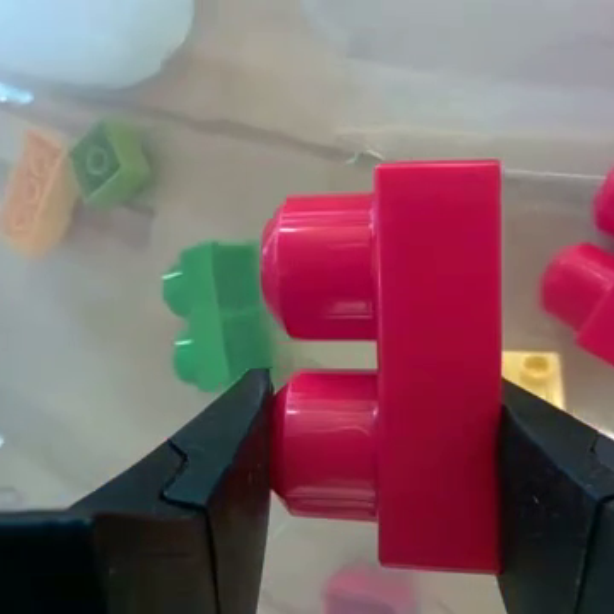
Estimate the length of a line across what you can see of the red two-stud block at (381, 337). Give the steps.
Actual size ≈ 6.2 cm
Opposite edges: (381, 164), (381, 561)
Size in the image = 561 − 164 = 397 px
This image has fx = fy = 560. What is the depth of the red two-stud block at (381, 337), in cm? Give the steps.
Depth = focal length × actual size / size in the image = 560 × 6.2 / 397 = 8.7 cm
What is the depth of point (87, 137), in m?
0.287
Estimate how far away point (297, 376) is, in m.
0.100
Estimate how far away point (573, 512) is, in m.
0.064
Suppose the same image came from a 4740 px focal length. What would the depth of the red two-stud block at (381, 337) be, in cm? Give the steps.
Depth = focal length × actual size / size in the image = 4740 × 6.2 / 397 = 74.0 cm
